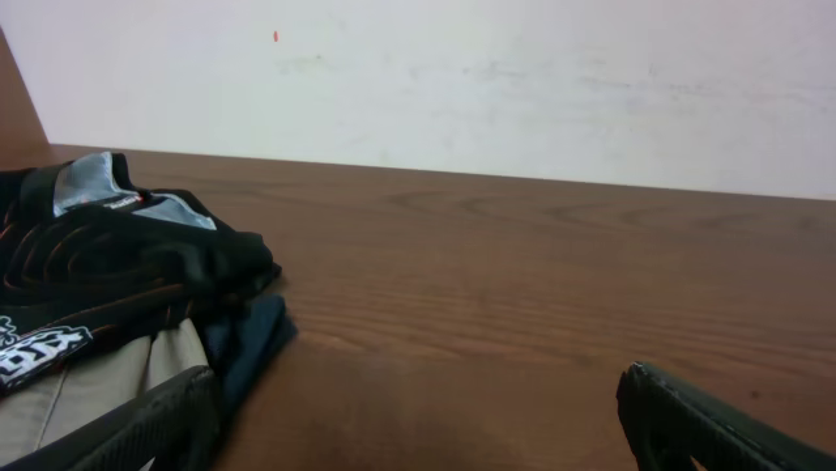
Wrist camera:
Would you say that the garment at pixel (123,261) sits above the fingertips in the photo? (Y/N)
Y.
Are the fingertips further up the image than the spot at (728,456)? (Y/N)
Y.
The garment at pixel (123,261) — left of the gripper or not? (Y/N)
Y.
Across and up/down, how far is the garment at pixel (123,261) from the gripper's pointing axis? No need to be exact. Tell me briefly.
Shift 17 cm left and 5 cm down.
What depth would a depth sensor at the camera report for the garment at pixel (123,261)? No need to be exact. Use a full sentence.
Relative to the camera, the garment at pixel (123,261) sits at a depth of 24 cm.
